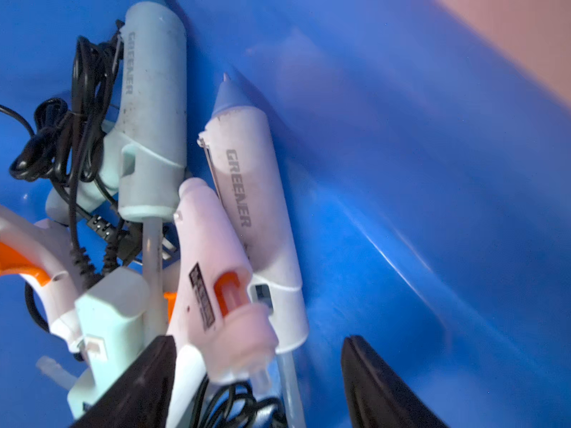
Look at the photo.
> Would you say the orange trigger at pixel (218, 282) is left or right of the gripper?
left
> How far vertically does the orange trigger at pixel (218, 282) sit from the gripper's forward line, in the gripper's own frame?
up 1.7 centimeters
